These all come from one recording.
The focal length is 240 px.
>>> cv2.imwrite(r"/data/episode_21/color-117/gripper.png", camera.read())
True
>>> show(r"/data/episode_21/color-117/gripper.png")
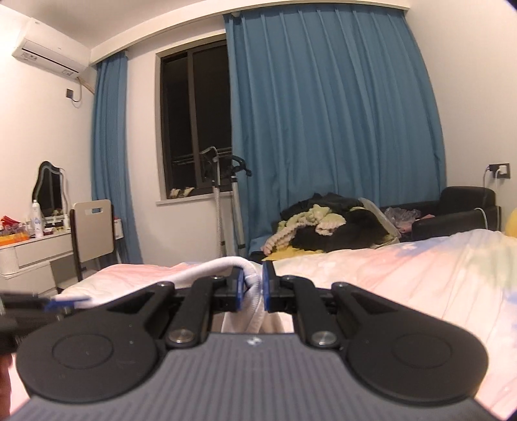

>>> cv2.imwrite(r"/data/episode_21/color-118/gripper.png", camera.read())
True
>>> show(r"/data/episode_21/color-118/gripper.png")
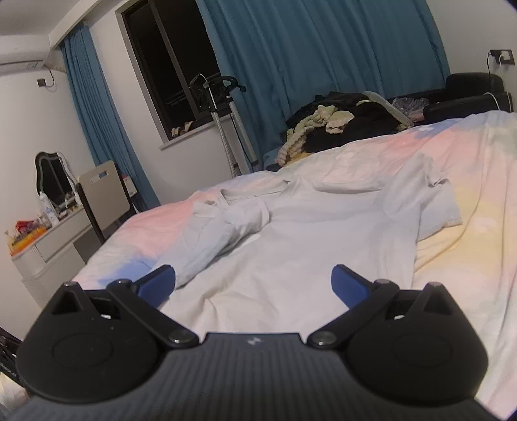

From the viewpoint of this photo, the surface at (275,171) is 1.33 m away.
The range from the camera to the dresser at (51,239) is 1.01 m.
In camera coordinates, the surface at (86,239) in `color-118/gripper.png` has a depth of 1.27 m.
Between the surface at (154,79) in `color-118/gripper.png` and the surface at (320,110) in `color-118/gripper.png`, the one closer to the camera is the surface at (320,110) in `color-118/gripper.png`.
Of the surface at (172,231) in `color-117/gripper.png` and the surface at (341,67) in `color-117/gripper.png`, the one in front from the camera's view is the surface at (341,67) in `color-117/gripper.png`.
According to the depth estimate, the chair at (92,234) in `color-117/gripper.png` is 1.19 m from the camera.
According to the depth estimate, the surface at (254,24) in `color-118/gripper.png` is 1.27 m from the camera.
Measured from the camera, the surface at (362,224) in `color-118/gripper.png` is 0.32 m away.
